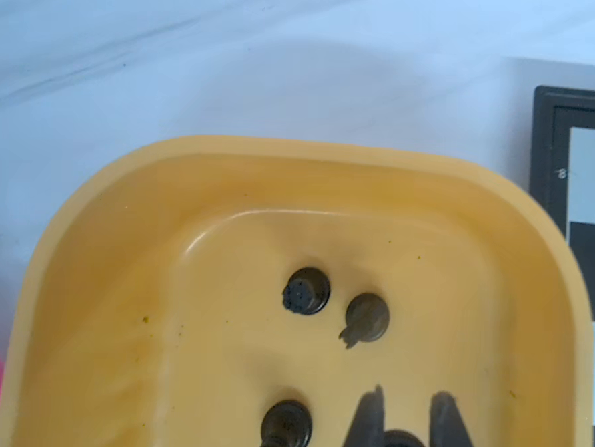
Input: How far is the surface at 546,73 from where the picture was taken?
Output: Roughly 18.0 cm.
Input: Tell me if the surface at 74,127 is beyond 10 cm from the camera.
Output: Yes.
Input: How much distance lies between the surface at 12,276 and the surface at 272,282, point to point?
Output: Roughly 10.9 cm.
Input: I'd like the distance from the camera to the surface at 234,196.
Output: Roughly 19.3 cm.
Input: Compute the depth of the surface at 385,284 in camera coordinates.
Output: Roughly 19.1 cm.
Input: I want the one farther from the camera, the surface at 430,218 or the surface at 12,276.
Output: The surface at 12,276.
Input: Distance between the surface at 385,284 and the surface at 430,218 please
Output: Roughly 3.2 cm.
